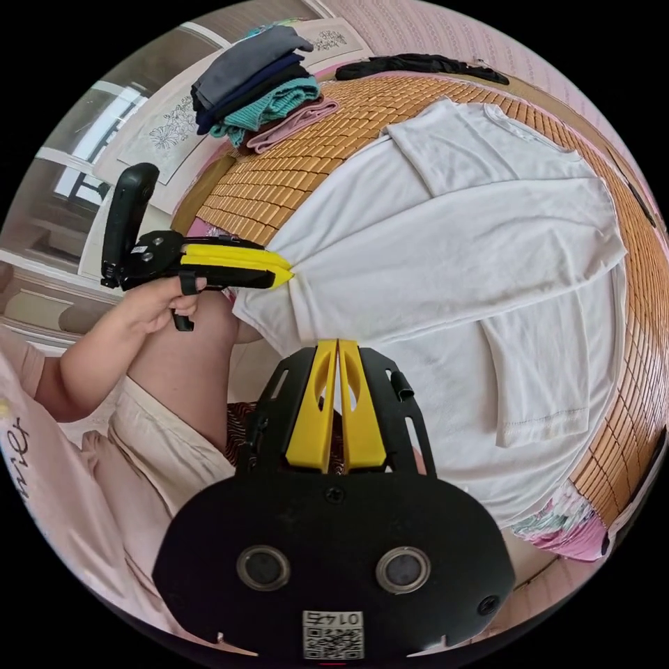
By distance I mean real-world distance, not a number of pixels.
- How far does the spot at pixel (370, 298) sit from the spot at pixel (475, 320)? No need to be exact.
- My estimate is 104 mm.
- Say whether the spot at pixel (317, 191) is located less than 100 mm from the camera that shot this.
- no
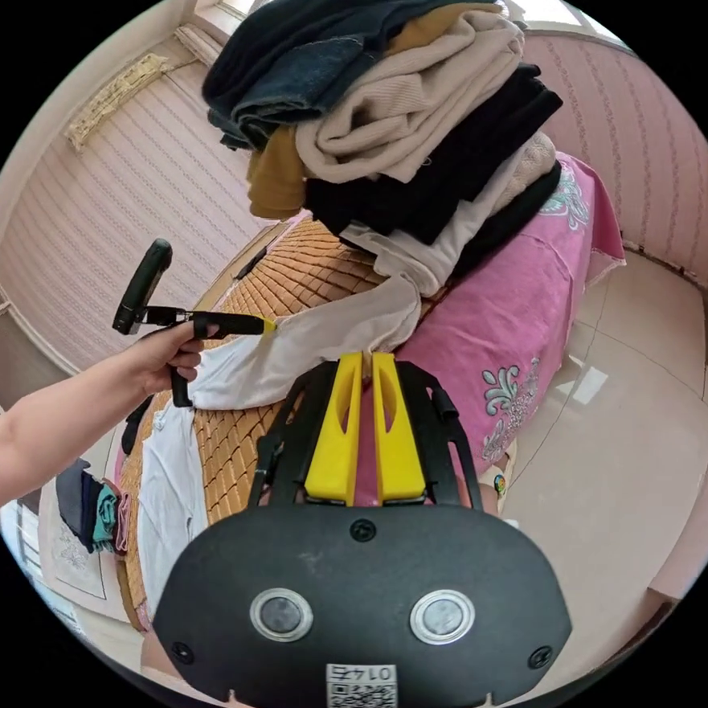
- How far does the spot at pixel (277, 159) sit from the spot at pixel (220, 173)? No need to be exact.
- My estimate is 1963 mm.
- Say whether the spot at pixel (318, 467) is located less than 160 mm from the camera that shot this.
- yes
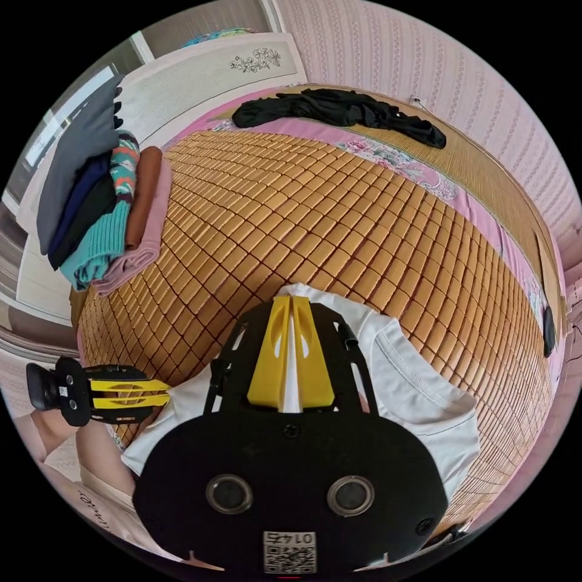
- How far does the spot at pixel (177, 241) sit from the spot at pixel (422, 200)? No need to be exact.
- My estimate is 478 mm.
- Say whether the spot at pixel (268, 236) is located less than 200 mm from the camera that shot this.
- no
